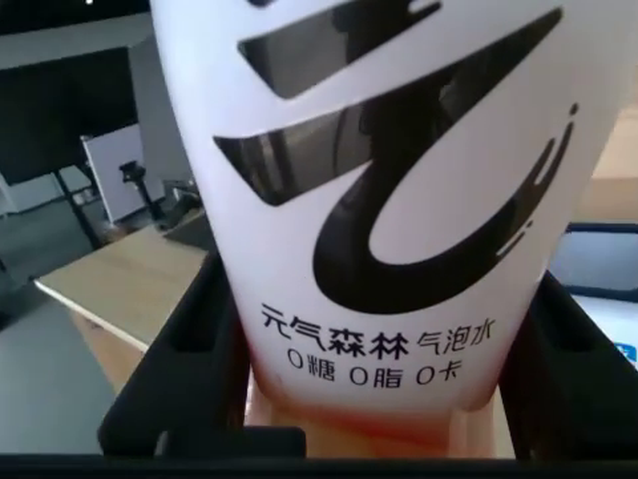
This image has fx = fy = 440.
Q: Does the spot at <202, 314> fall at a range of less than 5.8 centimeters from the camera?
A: No
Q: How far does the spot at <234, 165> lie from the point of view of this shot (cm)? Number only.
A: 5.9
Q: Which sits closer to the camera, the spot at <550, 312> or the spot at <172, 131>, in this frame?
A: spot at <550, 312>
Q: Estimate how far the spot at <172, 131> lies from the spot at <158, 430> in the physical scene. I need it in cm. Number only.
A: 91.6
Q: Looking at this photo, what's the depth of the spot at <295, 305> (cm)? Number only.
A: 7.0
